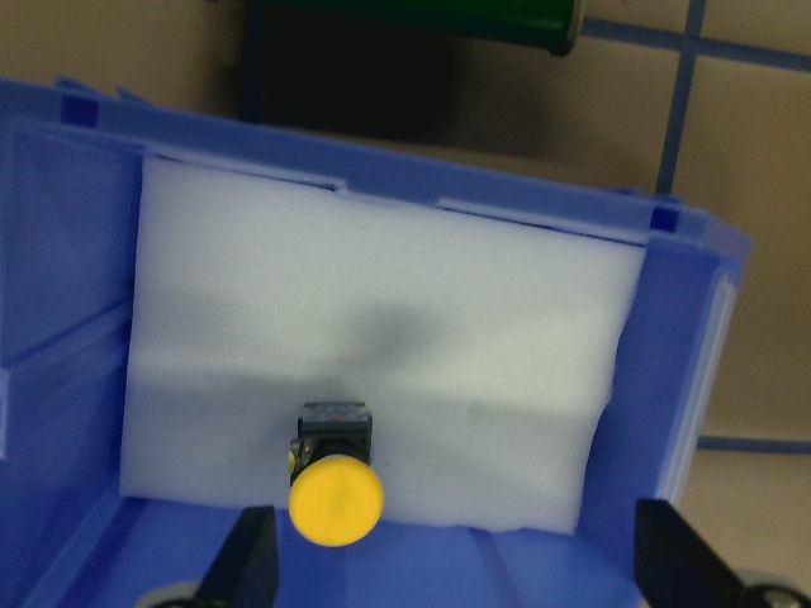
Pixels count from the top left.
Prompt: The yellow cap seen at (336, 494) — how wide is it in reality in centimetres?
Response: 3.8

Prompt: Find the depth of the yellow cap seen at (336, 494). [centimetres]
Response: 23.9

